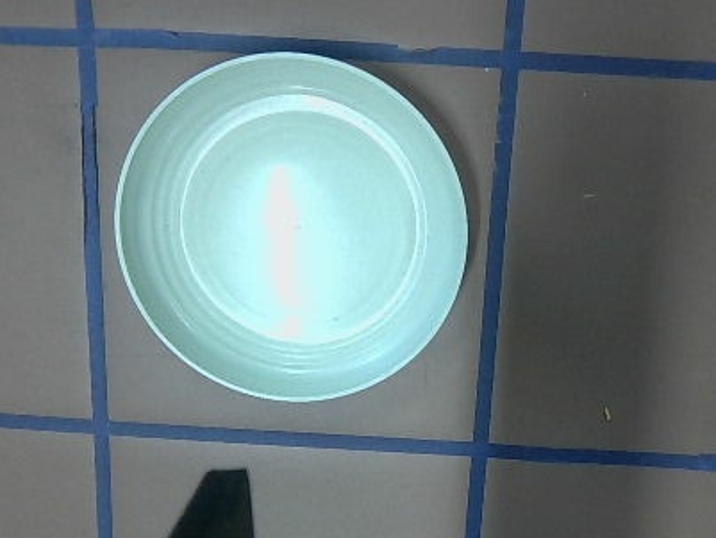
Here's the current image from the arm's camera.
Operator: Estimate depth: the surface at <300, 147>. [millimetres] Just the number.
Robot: 486
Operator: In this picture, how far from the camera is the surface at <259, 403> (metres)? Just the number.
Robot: 0.518
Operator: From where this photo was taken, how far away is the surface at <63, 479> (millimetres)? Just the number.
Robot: 540
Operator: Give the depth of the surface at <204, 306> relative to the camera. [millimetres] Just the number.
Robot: 506
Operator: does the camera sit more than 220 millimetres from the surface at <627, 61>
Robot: Yes.
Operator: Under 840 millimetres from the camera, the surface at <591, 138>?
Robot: Yes.
